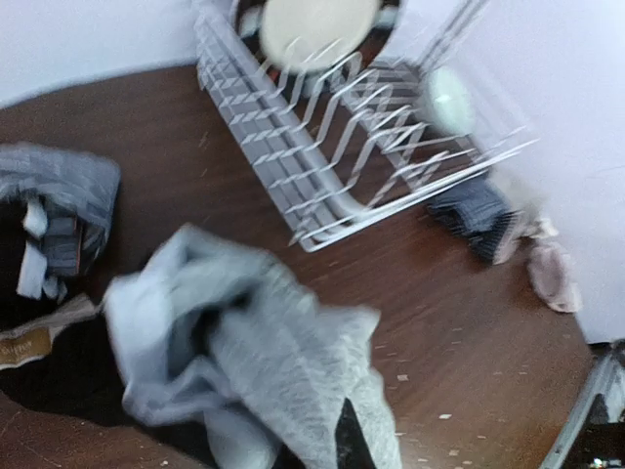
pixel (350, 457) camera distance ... 2.5in
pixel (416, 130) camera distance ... 18.5in
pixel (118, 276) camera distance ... 9.3in
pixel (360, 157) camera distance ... 15.7in
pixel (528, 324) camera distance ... 15.7in
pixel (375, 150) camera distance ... 16.3in
